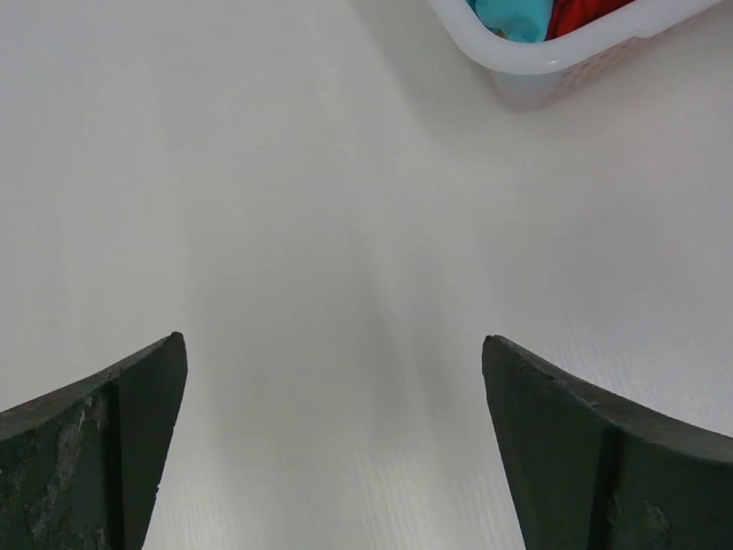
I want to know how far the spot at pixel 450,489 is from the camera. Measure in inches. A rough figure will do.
11
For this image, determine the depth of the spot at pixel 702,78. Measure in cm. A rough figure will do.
30
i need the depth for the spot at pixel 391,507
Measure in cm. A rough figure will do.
28
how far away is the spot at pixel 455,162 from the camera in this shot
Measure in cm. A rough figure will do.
32
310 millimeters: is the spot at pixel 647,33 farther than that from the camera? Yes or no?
no
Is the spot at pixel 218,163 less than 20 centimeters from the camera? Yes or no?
no
